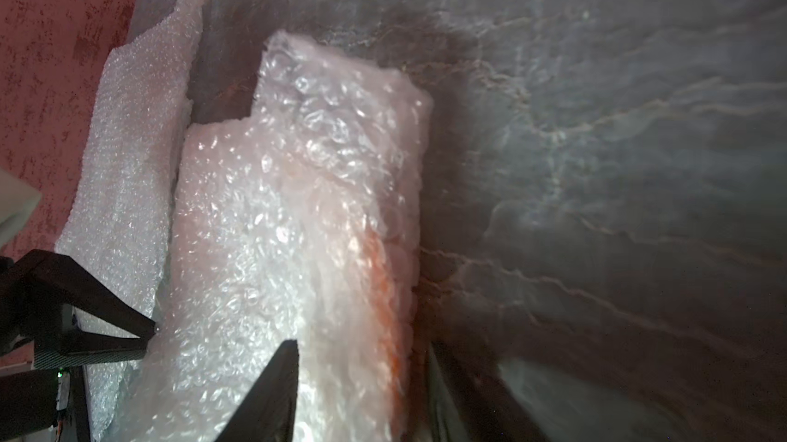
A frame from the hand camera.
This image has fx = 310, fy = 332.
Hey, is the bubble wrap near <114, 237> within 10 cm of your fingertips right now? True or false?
false

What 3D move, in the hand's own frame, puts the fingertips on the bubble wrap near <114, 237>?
left 24.7 cm, down 9.7 cm, forward 19.3 cm

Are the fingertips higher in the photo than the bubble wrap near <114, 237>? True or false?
false

